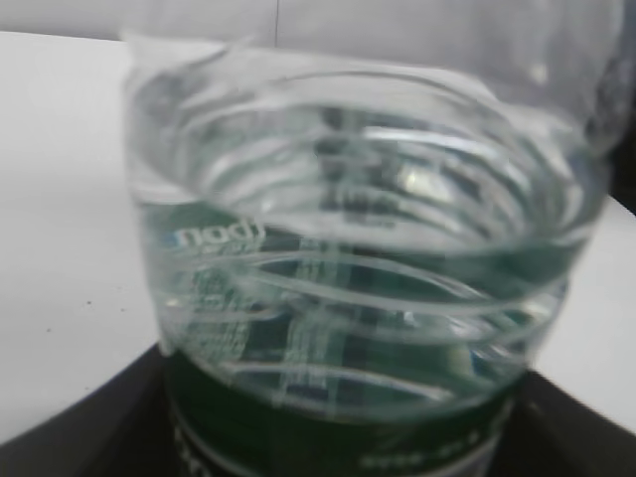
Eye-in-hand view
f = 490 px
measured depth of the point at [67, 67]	28.3 cm
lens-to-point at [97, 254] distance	16.2 cm
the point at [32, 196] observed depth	18.0 cm
